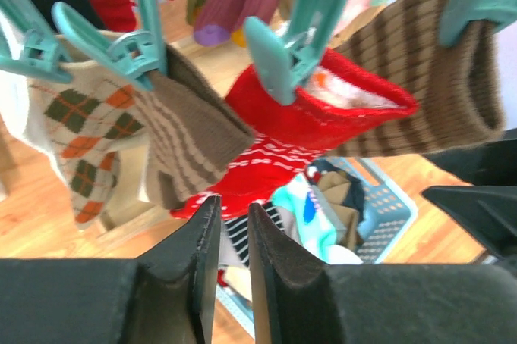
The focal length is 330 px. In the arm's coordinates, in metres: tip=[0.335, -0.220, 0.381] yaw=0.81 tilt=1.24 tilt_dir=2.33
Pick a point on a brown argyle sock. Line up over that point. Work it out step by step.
Brown argyle sock: pixel (87, 105)
Where the gripper would land: (198, 264)
Offset right in the picture ≈ -0.089 m
Offset up in the picture ≈ 0.074 m
Picture right, in the arm's axes = (cos(yaw), sin(yaw)) = (cos(0.81), sin(0.81)) = (0.689, 0.724)
Picture up, in the arm's axes = (-sin(yaw), cos(yaw)) = (-0.724, 0.689)
Move = offset right · picture right + offset up · picture up = -0.089 · (0.689, 0.724) + 0.074 · (-0.724, 0.689) = (-0.115, -0.013) m
New position = tip + move = (0.335, -0.220) + (-0.115, -0.013) = (0.220, -0.233) m
Distance to move = √((-0.115)² + (-0.013)²) = 0.116 m
Lined up to begin with (within 0.02 m)? 0.116 ≥ 0.02, so no
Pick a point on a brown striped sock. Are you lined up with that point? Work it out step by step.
Brown striped sock: pixel (447, 75)
Where the gripper would land: (198, 264)
Offset right in the picture ≈ 0.074 m
Offset up in the picture ≈ 0.043 m
Picture right, in the arm's axes = (cos(yaw), sin(yaw)) = (cos(0.81), sin(0.81)) = (0.689, 0.724)
Picture up, in the arm's axes = (-sin(yaw), cos(yaw)) = (-0.724, 0.689)
Move = offset right · picture right + offset up · picture up = 0.074 · (0.689, 0.724) + 0.043 · (-0.724, 0.689) = (0.020, 0.083) m
New position = tip + move = (0.335, -0.220) + (0.020, 0.083) = (0.355, -0.137) m
Distance to move = √(0.020² + 0.083²) = 0.085 m
Lined up (within 0.02 m)? 0.085 ≥ 0.02, so no
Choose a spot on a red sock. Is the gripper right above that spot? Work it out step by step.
Red sock: pixel (304, 128)
Where the gripper would land: (198, 264)
Offset right in the picture ≈ 0.031 m
Offset up in the picture ≈ 0.037 m
Picture right, in the arm's axes = (cos(yaw), sin(yaw)) = (cos(0.81), sin(0.81)) = (0.689, 0.724)
Picture up, in the arm's axes = (-sin(yaw), cos(yaw)) = (-0.724, 0.689)
Move = offset right · picture right + offset up · picture up = 0.031 · (0.689, 0.724) + 0.037 · (-0.724, 0.689) = (-0.005, 0.048) m
New position = tip + move = (0.335, -0.220) + (-0.005, 0.048) = (0.330, -0.172) m
Distance to move = √((-0.005)² + 0.048²) = 0.048 m
Lined up (within 0.02 m)? 0.048 ≥ 0.02, so no
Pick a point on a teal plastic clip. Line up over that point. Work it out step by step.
Teal plastic clip: pixel (131, 55)
Where the gripper would land: (198, 264)
Offset right in the picture ≈ -0.048 m
Offset up in the picture ≈ 0.051 m
Picture right, in the arm's axes = (cos(yaw), sin(yaw)) = (cos(0.81), sin(0.81)) = (0.689, 0.724)
Picture up, in the arm's axes = (-sin(yaw), cos(yaw)) = (-0.724, 0.689)
Move = offset right · picture right + offset up · picture up = -0.048 · (0.689, 0.724) + 0.051 · (-0.724, 0.689) = (-0.070, 0.000) m
New position = tip + move = (0.335, -0.220) + (-0.070, 0.000) = (0.265, -0.220) m
Distance to move = √((-0.070)² + 0.000²) = 0.070 m
Lined up to begin with (within 0.02 m)? 0.070 ≥ 0.02, so no
